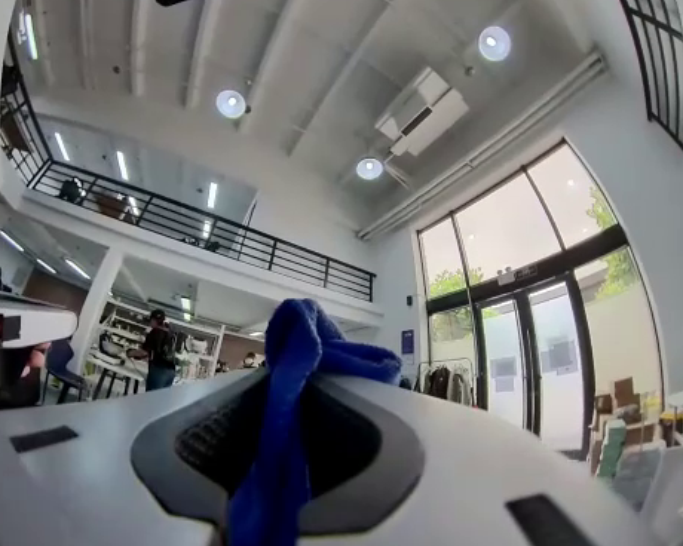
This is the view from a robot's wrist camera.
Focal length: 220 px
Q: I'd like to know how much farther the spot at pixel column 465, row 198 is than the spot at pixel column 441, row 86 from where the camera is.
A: ~140cm.
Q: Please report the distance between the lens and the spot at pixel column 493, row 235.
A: ~405cm.
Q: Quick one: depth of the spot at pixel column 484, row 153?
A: ~375cm.
